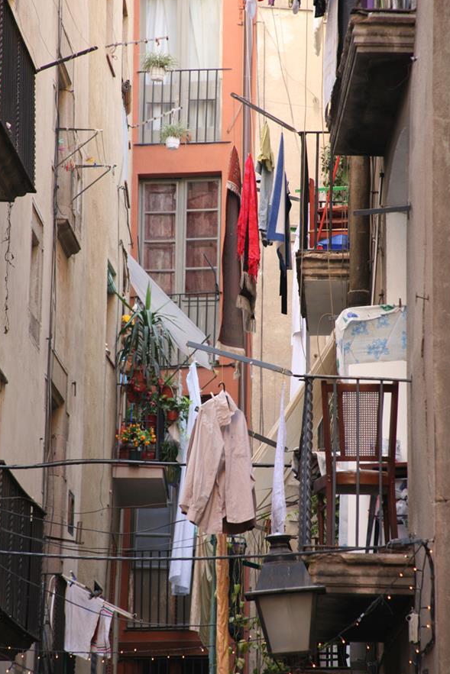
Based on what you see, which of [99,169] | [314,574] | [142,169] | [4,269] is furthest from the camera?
[142,169]

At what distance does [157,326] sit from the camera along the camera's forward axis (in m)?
23.9

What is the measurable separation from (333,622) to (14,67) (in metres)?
6.14

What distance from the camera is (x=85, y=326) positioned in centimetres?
2209

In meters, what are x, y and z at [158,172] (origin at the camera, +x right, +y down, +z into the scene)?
(-1.32, -3.25, 28.10)

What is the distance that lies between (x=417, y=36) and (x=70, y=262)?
11.5 metres

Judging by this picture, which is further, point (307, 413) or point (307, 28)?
point (307, 28)

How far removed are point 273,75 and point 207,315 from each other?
475 centimetres

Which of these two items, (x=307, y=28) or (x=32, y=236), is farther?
(x=307, y=28)

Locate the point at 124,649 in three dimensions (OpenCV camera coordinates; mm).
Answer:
(-1793, 5569, 25218)

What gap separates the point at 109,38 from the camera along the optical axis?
25.1m

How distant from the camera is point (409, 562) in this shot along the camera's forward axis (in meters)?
9.39

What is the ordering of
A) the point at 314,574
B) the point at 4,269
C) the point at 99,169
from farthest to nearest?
the point at 99,169, the point at 4,269, the point at 314,574

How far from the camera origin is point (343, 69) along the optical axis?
10.9 m

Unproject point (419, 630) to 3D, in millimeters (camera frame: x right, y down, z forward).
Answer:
(1234, 1864, 8987)

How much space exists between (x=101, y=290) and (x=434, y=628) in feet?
52.1

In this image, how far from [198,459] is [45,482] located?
24.4 feet

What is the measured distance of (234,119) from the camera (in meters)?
27.7

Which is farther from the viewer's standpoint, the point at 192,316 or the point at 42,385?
the point at 192,316

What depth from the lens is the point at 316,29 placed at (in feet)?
64.3

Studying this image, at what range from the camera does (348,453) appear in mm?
10716

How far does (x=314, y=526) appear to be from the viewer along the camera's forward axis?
13.7 metres

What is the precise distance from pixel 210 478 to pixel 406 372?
1.91 metres
